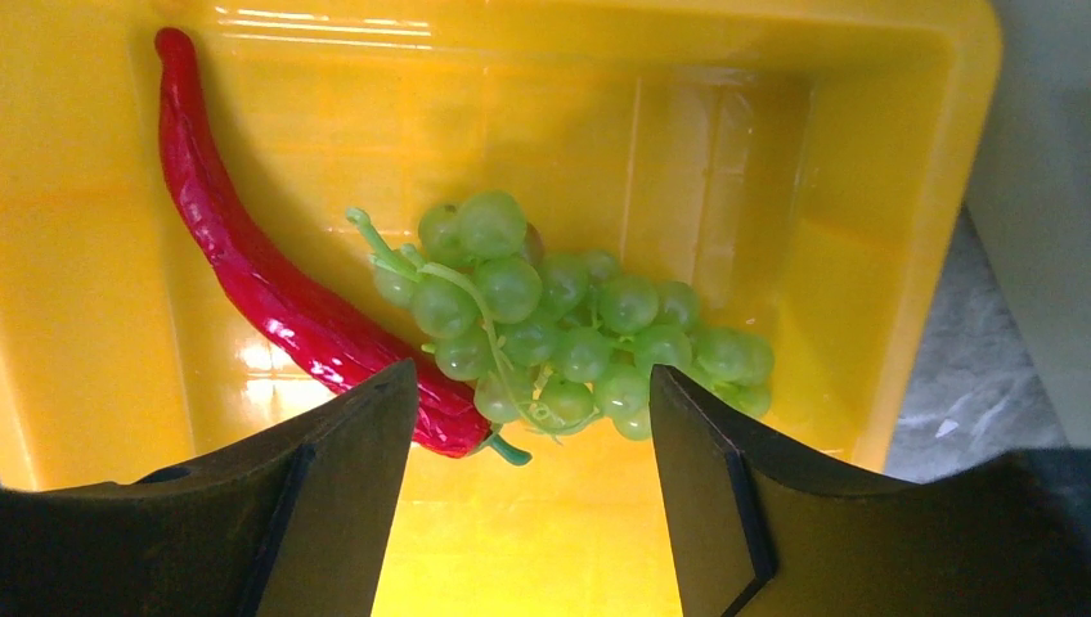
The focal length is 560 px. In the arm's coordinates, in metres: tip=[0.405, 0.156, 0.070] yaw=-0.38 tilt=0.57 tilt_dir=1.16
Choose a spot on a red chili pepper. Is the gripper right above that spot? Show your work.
Red chili pepper: at (339, 346)
Spot straight below the gripper: (535, 355)
Gap right in the picture: about -0.063 m
Gap up in the picture: about -0.002 m
Picture right, in the arm's axes = (cos(yaw), sin(yaw)) = (cos(-0.38), sin(-0.38)) = (0.929, -0.371)
Picture up, in the arm's axes = (-sin(yaw), cos(yaw)) = (0.371, 0.929)
Move = gap right * picture right + gap up * picture up = -0.063 * (0.929, -0.371) + (-0.002) * (0.371, 0.929) = (-0.059, 0.022) m
New position = tip + move = (0.405, 0.156) + (-0.059, 0.022) = (0.346, 0.178) m
Distance to move = sqrt((-0.059)^2 + 0.022^2) = 0.063 m
Lined up (within 0.02 m)? 0.063 >= 0.02, so no
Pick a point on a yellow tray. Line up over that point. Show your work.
Yellow tray: at (724, 138)
Spot straight below the gripper: (535, 355)
Gap right in the picture: about 0.064 m
Gap up in the picture: about 0.061 m
Picture right, in the arm's axes = (cos(yaw), sin(yaw)) = (cos(-0.38), sin(-0.38)) = (0.929, -0.371)
Picture up, in the arm's axes = (-sin(yaw), cos(yaw)) = (0.371, 0.929)
Move = gap right * picture right + gap up * picture up = 0.064 * (0.929, -0.371) + 0.061 * (0.371, 0.929) = (0.082, 0.033) m
New position = tip + move = (0.405, 0.156) + (0.082, 0.033) = (0.487, 0.189) m
Distance to move = sqrt(0.082^2 + 0.033^2) = 0.088 m
Lined up to begin with (within 0.02 m)? 0.088 >= 0.02, so no
